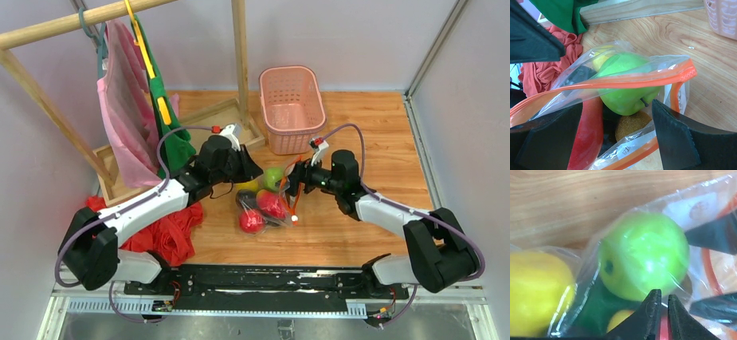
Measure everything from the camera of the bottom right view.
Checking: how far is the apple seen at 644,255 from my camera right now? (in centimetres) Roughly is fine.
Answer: Roughly 19 cm from the viewpoint.
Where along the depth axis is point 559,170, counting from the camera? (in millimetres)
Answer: About 285 mm from the camera.
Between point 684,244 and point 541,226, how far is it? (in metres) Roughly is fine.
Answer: About 0.15 m, straight-line.
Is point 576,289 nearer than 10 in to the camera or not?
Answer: Yes.
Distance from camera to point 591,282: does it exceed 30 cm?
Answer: No.
